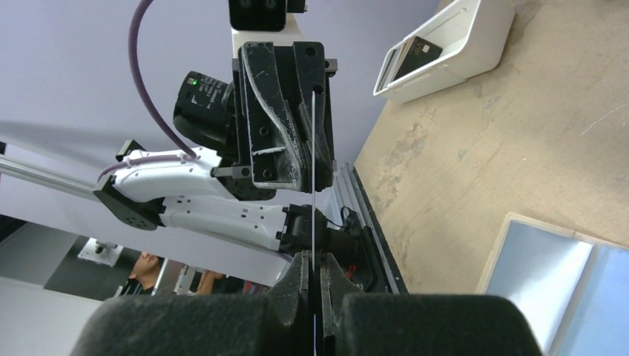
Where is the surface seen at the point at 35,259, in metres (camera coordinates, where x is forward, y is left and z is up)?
(2.692, 2.408, -0.648)

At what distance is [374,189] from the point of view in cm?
62.6

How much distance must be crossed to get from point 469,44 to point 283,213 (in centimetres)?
35.7

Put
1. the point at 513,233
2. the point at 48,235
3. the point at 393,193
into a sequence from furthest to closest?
the point at 48,235 > the point at 393,193 > the point at 513,233

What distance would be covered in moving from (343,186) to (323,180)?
24.31 inches

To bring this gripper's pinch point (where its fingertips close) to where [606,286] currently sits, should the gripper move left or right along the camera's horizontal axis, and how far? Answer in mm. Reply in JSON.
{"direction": "right", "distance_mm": 195}

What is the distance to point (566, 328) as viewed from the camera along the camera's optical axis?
0.229 metres

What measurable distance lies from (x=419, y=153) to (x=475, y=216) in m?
0.180

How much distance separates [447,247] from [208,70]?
59.4 cm

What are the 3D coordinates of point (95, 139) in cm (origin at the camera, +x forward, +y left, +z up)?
(76.6, 54.1, 10.5)

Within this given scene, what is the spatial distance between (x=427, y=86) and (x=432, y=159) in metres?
0.119

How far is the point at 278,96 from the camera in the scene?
203mm

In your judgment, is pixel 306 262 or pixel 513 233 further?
pixel 513 233

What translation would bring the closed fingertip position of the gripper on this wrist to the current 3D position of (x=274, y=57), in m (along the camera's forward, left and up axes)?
(0.070, 0.029, 0.111)

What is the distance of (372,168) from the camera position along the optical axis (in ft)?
2.195

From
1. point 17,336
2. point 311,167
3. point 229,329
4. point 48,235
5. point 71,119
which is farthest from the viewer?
point 48,235

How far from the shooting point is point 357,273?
0.550 metres

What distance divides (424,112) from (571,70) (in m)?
0.247

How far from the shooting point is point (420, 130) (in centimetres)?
53.9

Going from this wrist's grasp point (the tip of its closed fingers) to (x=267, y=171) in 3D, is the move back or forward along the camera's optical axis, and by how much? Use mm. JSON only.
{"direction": "forward", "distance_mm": 73}

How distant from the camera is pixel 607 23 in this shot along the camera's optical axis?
0.289 meters

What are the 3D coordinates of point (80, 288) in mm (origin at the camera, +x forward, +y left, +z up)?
(1098, 828, -367)

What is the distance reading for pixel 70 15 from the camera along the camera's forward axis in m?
0.631

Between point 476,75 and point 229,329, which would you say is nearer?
point 229,329

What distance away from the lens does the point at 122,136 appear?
2.505 ft

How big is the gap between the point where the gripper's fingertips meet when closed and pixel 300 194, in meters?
0.726

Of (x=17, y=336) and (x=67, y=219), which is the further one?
(x=17, y=336)
